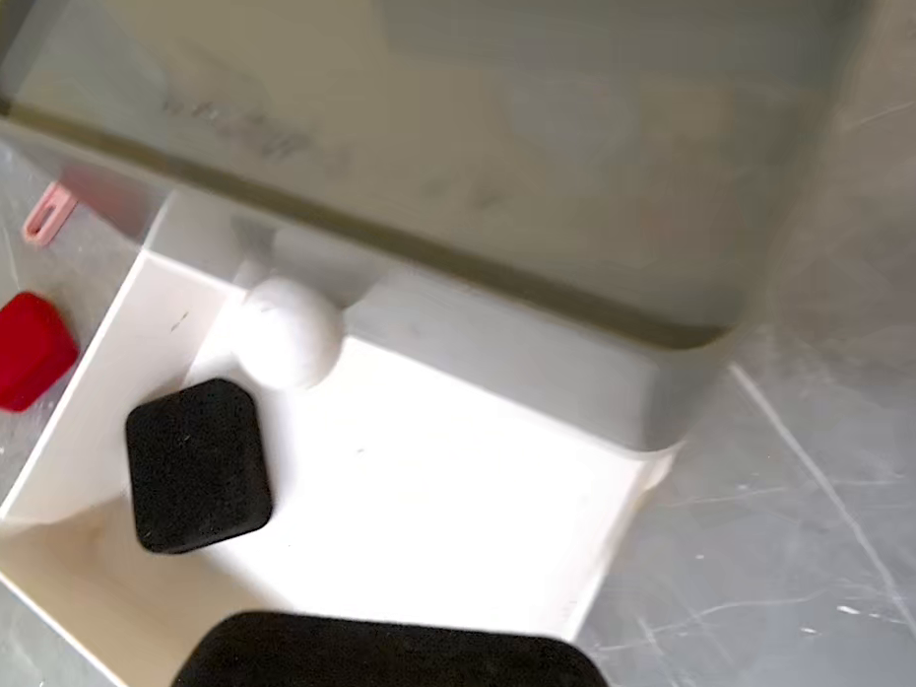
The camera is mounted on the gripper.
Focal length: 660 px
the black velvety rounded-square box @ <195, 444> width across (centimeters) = 5.7
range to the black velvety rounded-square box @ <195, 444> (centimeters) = 26.9
